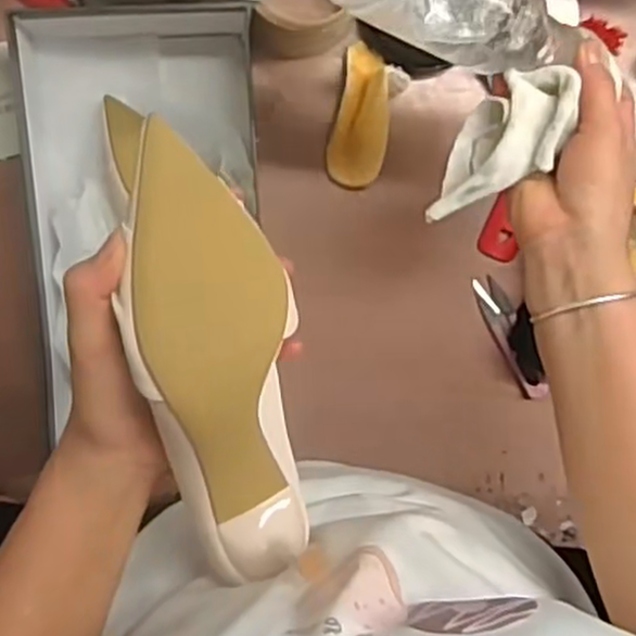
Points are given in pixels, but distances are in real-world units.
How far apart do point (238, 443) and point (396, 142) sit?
33.0 centimetres

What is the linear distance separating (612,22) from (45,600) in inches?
22.16

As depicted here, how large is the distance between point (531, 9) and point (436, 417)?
0.34 m

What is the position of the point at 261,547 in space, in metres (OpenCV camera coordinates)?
(-0.027, 0.111, 0.392)

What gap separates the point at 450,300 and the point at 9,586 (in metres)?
0.40

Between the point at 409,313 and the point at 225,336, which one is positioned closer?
the point at 225,336

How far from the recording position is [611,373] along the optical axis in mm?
429

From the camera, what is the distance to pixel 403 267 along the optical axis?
25.73 inches

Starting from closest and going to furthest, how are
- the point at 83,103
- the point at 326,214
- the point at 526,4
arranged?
the point at 526,4
the point at 83,103
the point at 326,214

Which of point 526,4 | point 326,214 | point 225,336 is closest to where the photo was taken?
point 225,336

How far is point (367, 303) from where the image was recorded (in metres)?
0.66

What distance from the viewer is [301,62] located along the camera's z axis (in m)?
0.61

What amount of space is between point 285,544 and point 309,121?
34.6 cm

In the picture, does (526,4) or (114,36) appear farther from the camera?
(114,36)

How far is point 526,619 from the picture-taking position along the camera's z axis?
0.32 m

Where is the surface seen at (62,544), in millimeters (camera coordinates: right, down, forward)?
(-120, 106, 381)

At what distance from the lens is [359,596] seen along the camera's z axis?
0.34m

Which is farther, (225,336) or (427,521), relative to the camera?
(427,521)

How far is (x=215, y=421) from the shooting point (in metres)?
0.36

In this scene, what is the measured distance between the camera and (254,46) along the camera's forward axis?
60.5cm

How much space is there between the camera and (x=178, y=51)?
1.954 feet

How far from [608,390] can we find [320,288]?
0.923 feet

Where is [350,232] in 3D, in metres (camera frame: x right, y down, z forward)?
(0.025, -0.067, 0.648)
